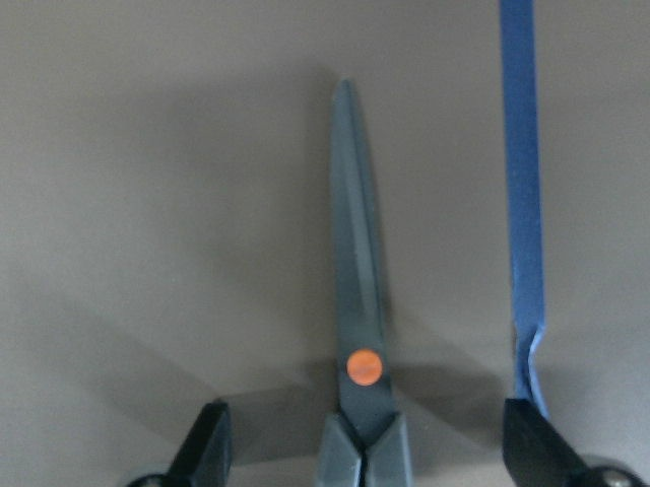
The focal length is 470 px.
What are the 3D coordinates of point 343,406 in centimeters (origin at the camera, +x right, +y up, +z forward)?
(0.4, -4.8, 13.8)

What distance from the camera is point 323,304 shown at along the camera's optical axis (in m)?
0.14

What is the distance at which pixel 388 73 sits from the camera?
0.14 meters

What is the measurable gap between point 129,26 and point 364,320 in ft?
0.35

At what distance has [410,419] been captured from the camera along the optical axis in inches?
5.66

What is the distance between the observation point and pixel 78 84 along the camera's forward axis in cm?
13.4

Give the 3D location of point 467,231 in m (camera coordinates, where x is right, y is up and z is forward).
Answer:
(0.041, 0.003, 0.140)

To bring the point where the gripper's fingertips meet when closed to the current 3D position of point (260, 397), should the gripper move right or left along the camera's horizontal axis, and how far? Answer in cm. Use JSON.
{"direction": "left", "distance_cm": 3.3}

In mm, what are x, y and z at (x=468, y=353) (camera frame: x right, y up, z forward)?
(42, -34, 143)

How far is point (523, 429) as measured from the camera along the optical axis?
0.13m

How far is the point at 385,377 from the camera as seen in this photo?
0.452 feet

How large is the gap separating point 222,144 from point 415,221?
0.06 metres

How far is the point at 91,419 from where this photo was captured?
141 mm

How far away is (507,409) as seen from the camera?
14.3 cm

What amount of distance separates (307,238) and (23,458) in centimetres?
10.8

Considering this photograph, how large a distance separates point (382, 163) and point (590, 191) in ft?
0.21

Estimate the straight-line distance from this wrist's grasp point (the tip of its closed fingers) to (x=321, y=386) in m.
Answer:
0.03

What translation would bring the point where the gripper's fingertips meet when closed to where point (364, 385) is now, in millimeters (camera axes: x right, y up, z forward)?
(-2, 17, -24)

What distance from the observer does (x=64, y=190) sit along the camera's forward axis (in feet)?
0.45

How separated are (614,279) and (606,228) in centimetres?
1.6

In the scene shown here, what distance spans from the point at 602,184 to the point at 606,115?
20mm
